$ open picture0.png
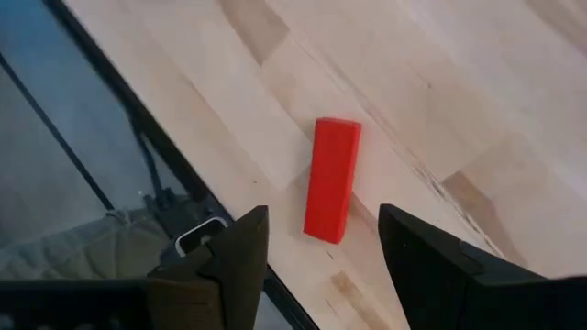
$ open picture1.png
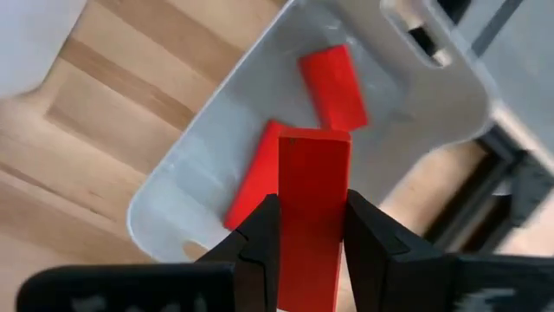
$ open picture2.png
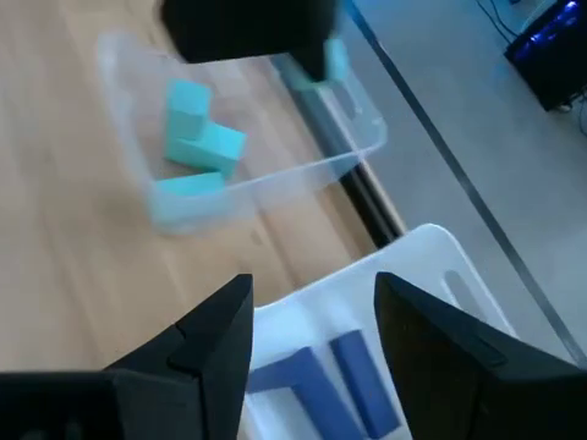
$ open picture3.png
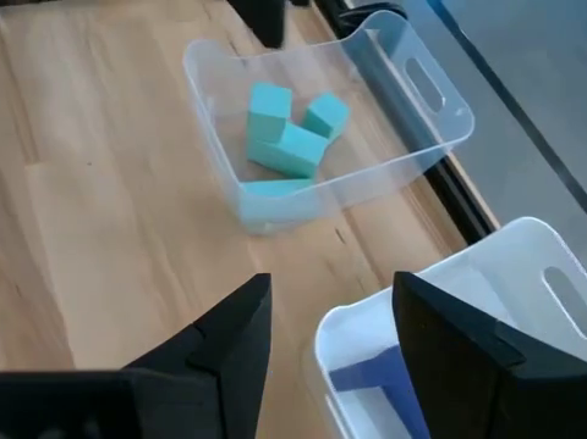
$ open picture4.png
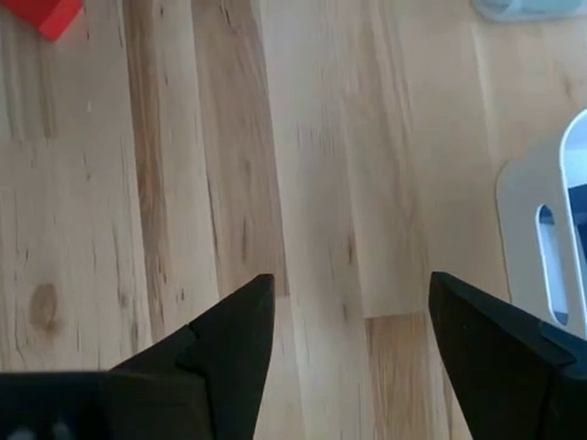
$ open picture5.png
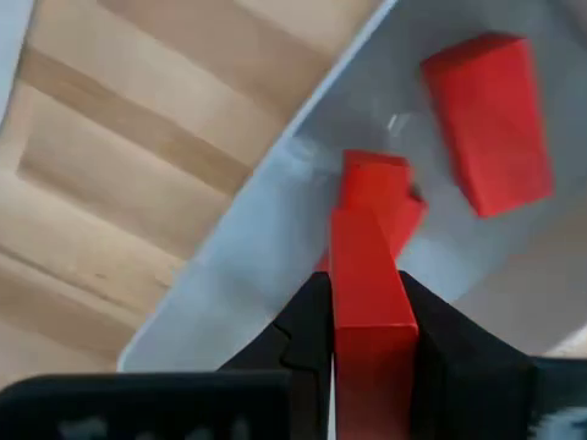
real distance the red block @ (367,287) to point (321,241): 112 millimeters.
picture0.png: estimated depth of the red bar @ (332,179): 178 millimeters.
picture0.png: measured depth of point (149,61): 238 millimeters.
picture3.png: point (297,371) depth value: 281 millimeters.
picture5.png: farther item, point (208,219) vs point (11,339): Point (11,339).
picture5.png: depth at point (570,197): 177 millimeters.
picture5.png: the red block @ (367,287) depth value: 84 millimeters.
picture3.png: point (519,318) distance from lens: 321 millimeters.
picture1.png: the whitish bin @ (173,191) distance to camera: 222 millimeters.
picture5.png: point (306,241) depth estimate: 196 millimeters.
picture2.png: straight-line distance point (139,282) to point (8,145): 143 millimeters.
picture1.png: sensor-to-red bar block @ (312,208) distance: 95 millimeters.
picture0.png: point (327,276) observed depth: 209 millimeters.
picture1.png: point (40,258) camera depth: 214 millimeters.
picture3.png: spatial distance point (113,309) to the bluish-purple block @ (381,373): 193 millimeters.
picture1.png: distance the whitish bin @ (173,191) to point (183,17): 128 millimeters.
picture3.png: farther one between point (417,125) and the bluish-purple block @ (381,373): Point (417,125).
